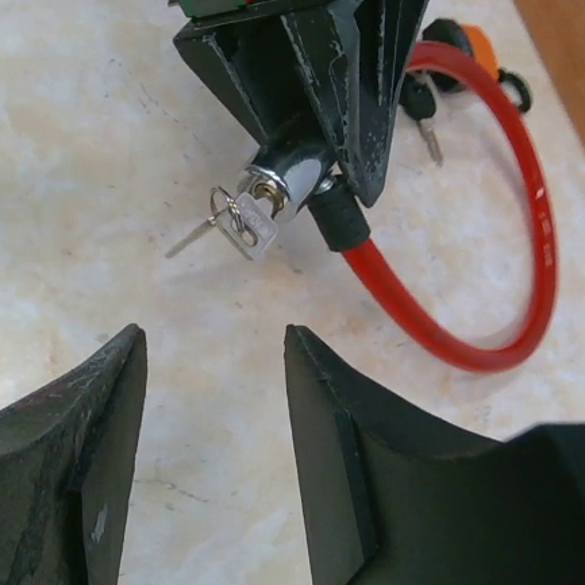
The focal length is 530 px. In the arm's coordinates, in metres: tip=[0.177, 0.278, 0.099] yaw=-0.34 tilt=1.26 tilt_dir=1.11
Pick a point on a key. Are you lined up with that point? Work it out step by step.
Key: pixel (416, 97)
Spot straight below the gripper: (144, 379)
Error right in the image ≈ 0.153 m
Error up in the image ≈ 0.177 m
Image right, in the arm's axes = (cos(yaw), sin(yaw)) = (cos(-0.34), sin(-0.34)) = (0.943, -0.333)
Image up, in the arm's axes = (-sin(yaw), cos(yaw)) = (0.333, 0.943)
Move = error right × image right + error up × image up = 0.153 × (0.943, -0.333) + 0.177 × (0.333, 0.943) = (0.203, 0.116) m
Goal = tip + move = (0.177, 0.278) + (0.203, 0.116) = (0.380, 0.394) m
Distance to move = √(0.203² + 0.116²) = 0.234 m
Lined up (within 0.02 m)? 0.234 ≥ 0.02, so no
